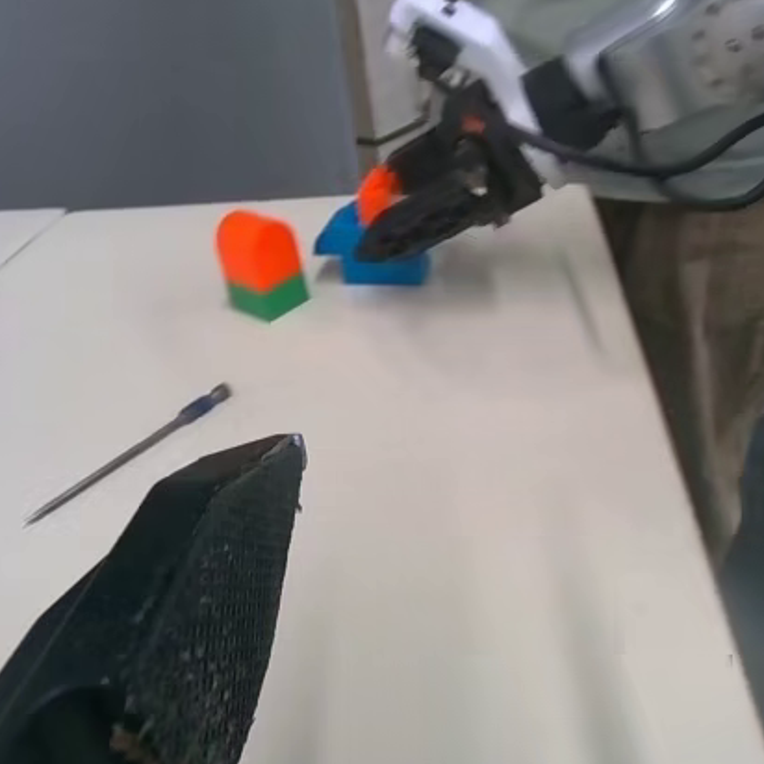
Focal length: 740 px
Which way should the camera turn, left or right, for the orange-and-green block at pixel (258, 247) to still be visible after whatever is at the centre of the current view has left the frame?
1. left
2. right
1
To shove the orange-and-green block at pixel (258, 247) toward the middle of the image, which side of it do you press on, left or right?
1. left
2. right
1
